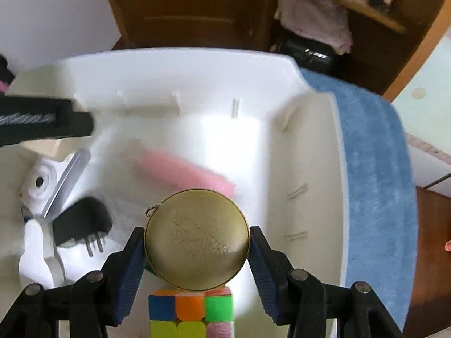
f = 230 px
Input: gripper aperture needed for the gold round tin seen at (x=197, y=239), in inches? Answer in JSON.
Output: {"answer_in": 2.0}
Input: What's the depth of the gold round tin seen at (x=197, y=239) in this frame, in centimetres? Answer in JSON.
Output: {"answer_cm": 10.0}
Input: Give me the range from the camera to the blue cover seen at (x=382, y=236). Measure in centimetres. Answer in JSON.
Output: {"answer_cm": 16.7}
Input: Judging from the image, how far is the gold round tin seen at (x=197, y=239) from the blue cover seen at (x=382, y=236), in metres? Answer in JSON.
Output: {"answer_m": 0.206}
